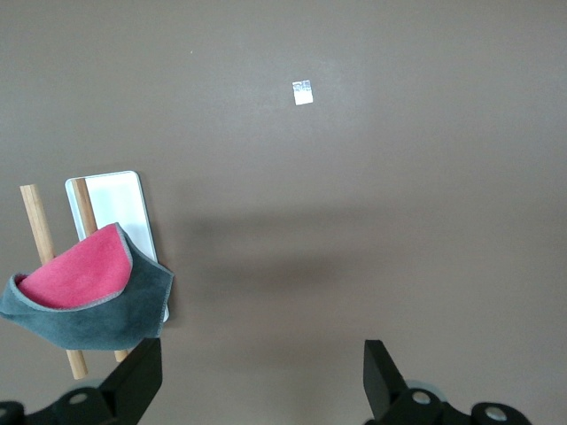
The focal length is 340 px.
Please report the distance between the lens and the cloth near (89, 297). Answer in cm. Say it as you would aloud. forty-one centimetres
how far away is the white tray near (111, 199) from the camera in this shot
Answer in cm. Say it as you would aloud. fifty centimetres
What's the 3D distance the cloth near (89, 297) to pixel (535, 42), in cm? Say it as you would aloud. sixty-seven centimetres
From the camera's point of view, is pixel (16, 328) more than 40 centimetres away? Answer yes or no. yes
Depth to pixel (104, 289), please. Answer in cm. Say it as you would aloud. forty-one centimetres
